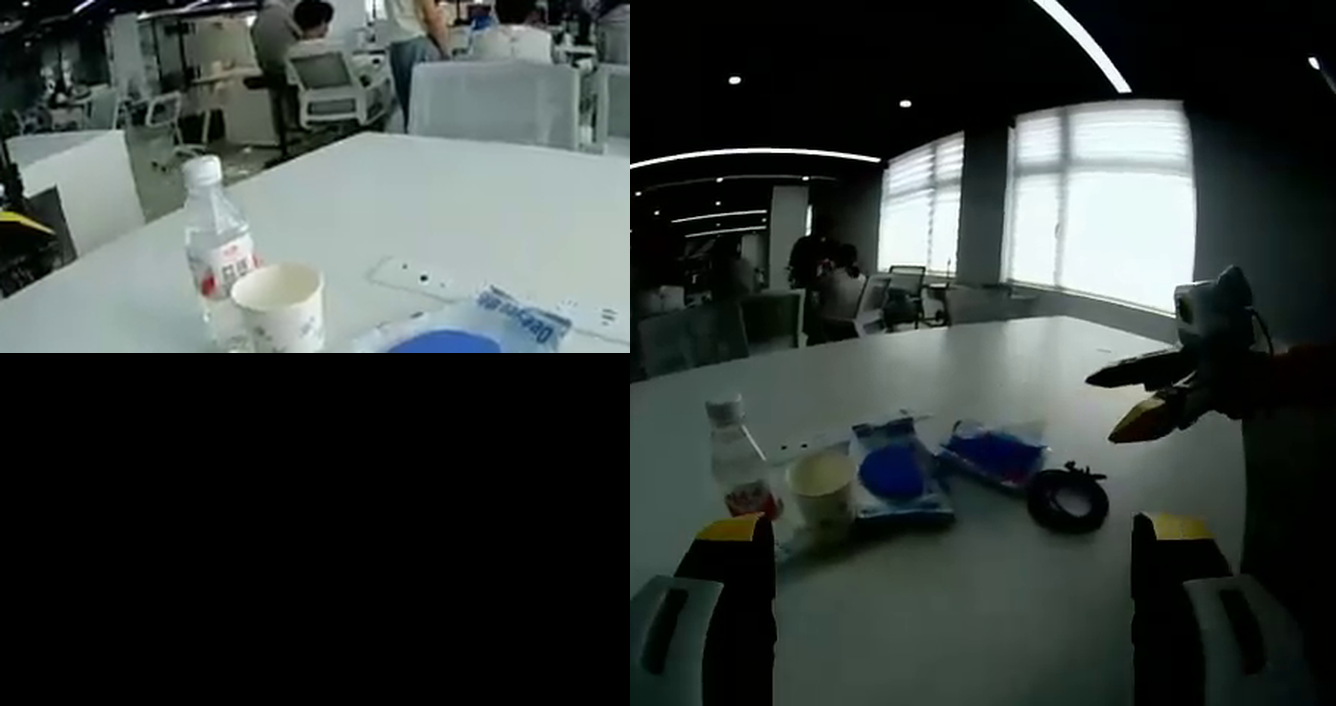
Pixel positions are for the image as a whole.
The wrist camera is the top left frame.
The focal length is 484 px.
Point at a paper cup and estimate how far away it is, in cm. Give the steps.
Location: (281, 310)
Endpoints: (241, 319), (323, 314)
Size in pixels = sqrt((323 - 241)^2 + (319 - 314)^2) = 82 px
Actual size: about 6.4 cm
Distance = focal length * actual size / size in pixels = 484 * 6.4 / 82 = 37.8 cm
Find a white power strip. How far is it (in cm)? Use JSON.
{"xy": [603, 321], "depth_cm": 42.6}
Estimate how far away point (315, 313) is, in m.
0.369
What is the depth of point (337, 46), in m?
2.780
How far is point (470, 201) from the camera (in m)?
0.737
